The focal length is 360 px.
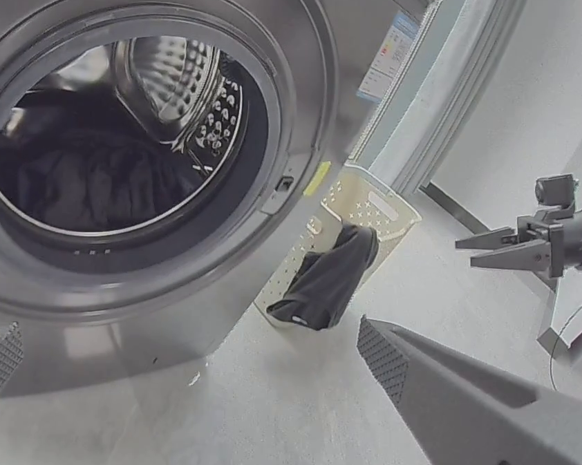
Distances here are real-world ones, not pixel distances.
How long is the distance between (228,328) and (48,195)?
1.376 ft

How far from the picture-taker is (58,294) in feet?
1.17

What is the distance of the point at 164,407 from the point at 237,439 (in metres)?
0.15

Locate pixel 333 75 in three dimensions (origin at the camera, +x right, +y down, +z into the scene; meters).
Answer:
(0.051, -0.164, 0.368)

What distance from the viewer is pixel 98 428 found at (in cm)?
52.4

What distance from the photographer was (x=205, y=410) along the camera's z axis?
66.6 centimetres

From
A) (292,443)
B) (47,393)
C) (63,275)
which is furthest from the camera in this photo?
(292,443)

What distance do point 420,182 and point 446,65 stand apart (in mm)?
797

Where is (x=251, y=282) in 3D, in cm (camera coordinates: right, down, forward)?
(-6.1, 8.3, 59.3)

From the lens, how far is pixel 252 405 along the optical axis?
73.1 centimetres

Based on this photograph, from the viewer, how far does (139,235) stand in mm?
452

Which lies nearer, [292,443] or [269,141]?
[269,141]

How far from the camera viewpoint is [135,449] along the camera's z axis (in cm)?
53.8

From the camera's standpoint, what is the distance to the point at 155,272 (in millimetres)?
426

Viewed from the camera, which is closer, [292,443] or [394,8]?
[394,8]

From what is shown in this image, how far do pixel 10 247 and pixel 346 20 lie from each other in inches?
15.61

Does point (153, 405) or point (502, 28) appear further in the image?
point (502, 28)

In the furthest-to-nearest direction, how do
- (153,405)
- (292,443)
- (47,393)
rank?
(292,443) > (153,405) > (47,393)

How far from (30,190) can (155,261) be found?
202 mm

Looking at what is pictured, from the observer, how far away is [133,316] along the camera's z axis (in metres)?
0.46

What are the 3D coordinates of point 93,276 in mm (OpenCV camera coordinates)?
(-218, 58, 370)

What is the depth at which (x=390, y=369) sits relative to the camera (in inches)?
4.05

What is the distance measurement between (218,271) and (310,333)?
538 millimetres
